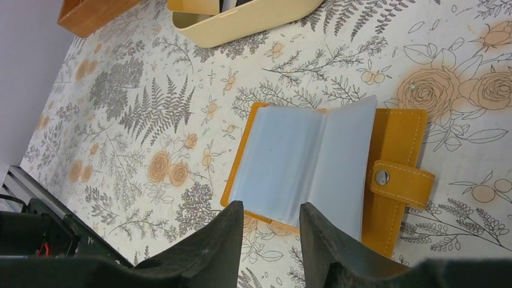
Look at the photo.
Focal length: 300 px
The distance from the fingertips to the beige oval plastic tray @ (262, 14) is 21.5 cm.
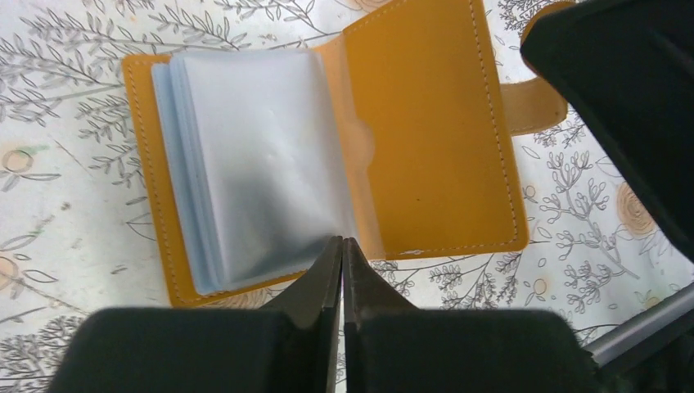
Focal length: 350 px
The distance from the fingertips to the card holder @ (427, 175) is 4.5 cm.
